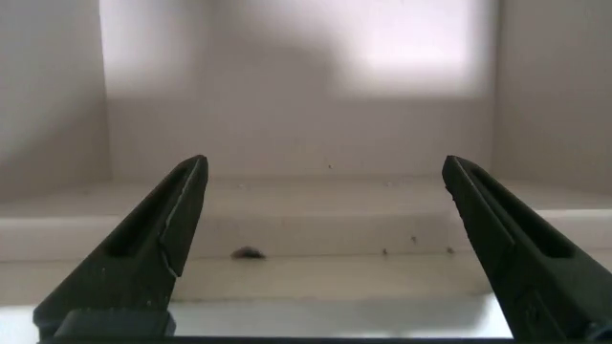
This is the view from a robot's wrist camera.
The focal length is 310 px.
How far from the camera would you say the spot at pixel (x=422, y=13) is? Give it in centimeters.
Approx. 24.6 cm

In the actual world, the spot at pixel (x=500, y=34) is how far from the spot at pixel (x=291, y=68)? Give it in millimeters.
Approx. 166 mm

